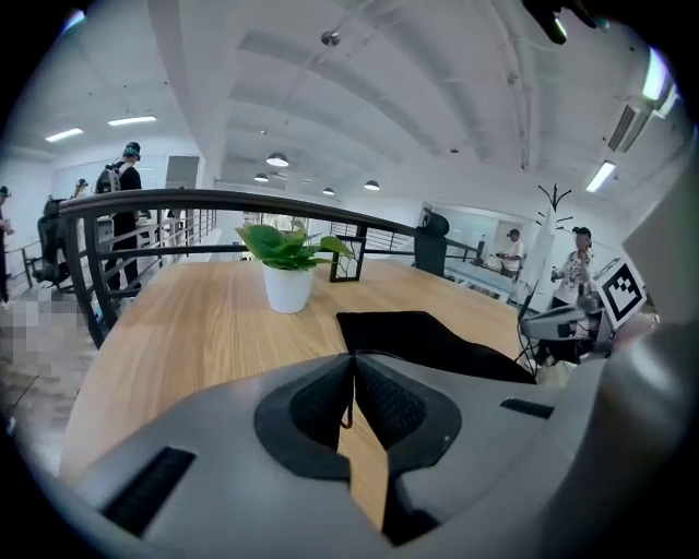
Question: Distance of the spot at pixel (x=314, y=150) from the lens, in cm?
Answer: 429 cm

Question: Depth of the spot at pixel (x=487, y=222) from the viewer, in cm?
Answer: 361 cm

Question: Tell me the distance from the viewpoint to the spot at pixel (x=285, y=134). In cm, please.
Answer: 346 cm

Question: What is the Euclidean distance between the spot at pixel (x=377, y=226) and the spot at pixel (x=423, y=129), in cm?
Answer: 395 cm

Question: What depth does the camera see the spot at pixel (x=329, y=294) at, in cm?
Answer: 44 cm

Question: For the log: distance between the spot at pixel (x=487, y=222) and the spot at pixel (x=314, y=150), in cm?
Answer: 546 cm

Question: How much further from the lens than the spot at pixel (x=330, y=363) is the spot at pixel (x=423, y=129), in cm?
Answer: 284 cm

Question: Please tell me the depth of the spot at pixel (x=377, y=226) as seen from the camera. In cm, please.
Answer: 108 cm

